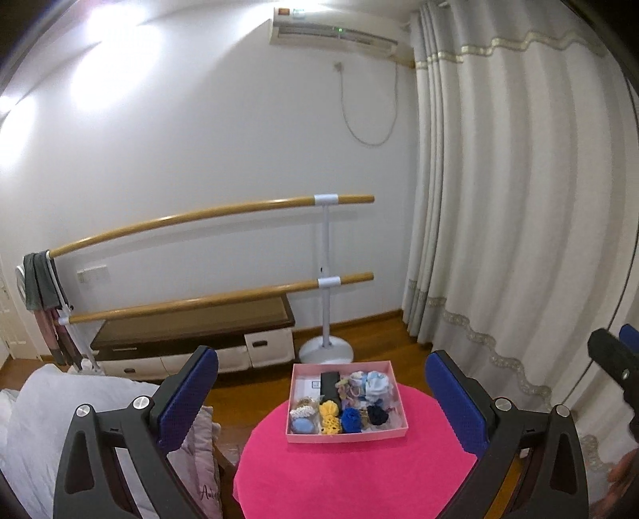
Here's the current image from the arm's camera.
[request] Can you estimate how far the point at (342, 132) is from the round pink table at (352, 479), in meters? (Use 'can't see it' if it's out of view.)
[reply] My estimate is 1.63 metres.
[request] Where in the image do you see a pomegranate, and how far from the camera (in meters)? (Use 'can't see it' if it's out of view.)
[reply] can't see it
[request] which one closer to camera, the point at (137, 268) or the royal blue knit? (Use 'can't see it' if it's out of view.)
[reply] The royal blue knit, it seems.
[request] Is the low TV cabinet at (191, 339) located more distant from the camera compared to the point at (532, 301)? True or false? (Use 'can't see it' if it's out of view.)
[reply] true
